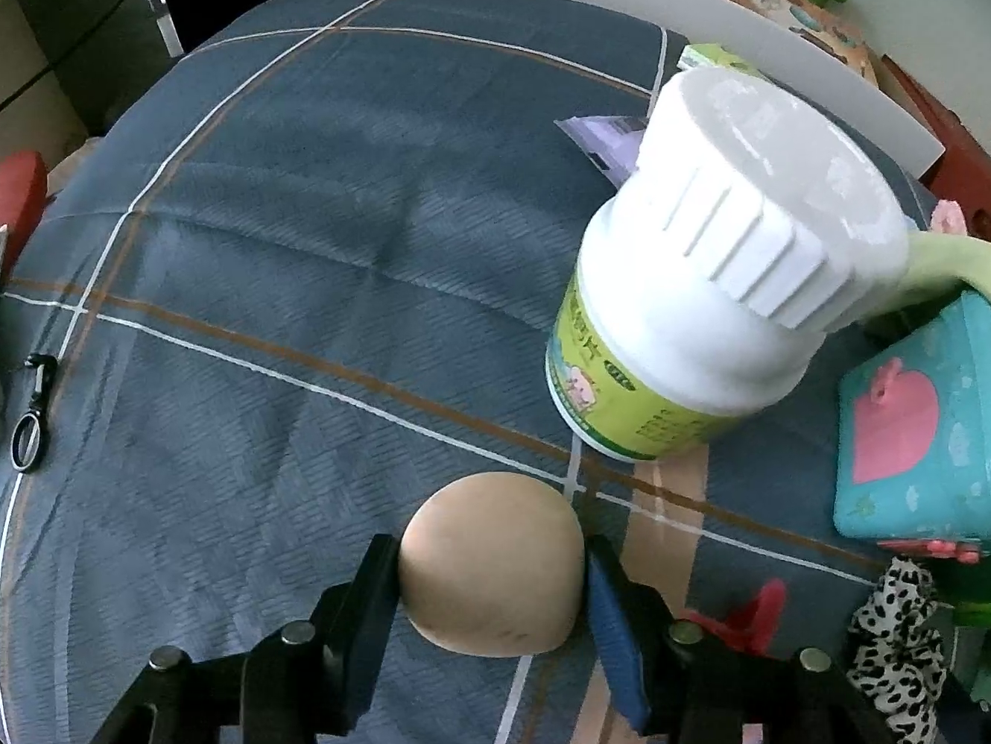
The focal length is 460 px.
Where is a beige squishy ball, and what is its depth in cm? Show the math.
Location: (489, 564)
Opposite edges: (399, 564), (583, 564)
Size in pixels = 583 − 399 = 184 px
Real size ≈ 4.6 cm
Distance from the camera = focal length × real size / size in pixels = 460 × 4.6 / 184 = 11.5 cm
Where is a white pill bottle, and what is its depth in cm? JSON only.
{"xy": [750, 235], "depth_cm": 4.8}
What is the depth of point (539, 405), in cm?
13.9
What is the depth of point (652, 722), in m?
0.062
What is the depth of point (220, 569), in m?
0.117
